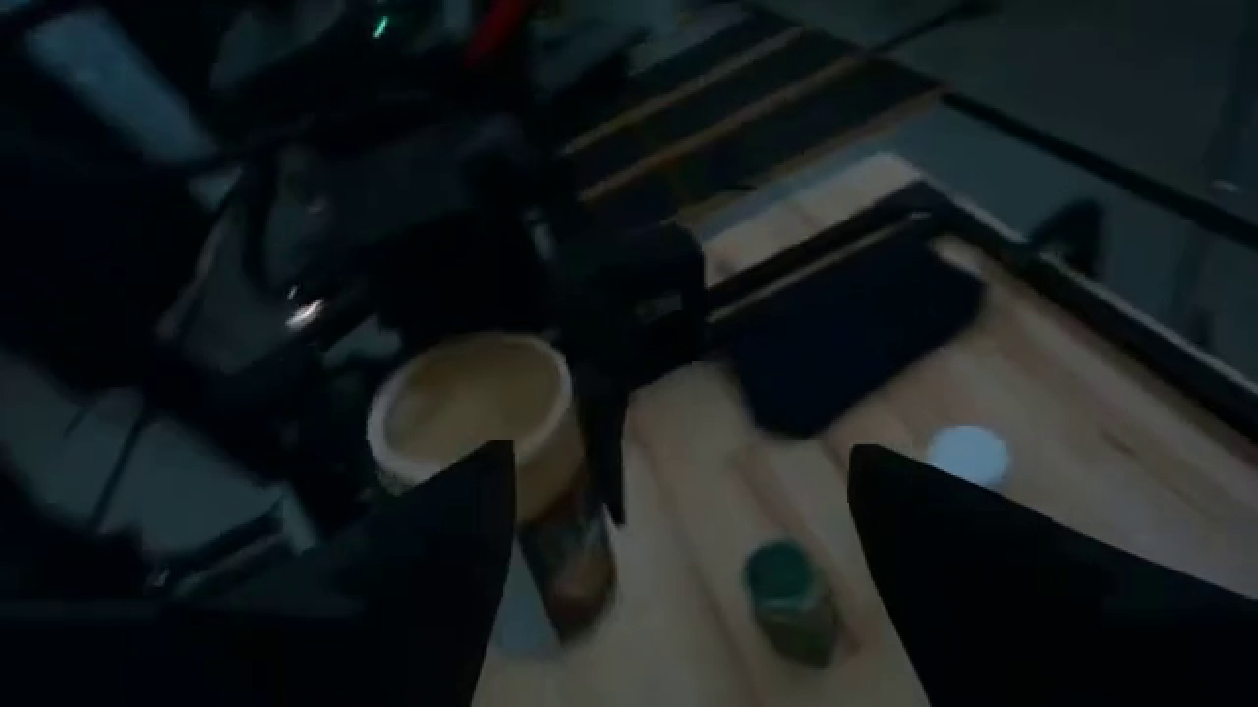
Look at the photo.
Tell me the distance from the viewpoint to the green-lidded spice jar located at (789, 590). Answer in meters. 0.380 m
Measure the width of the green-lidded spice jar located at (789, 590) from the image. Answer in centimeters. 4.9 cm
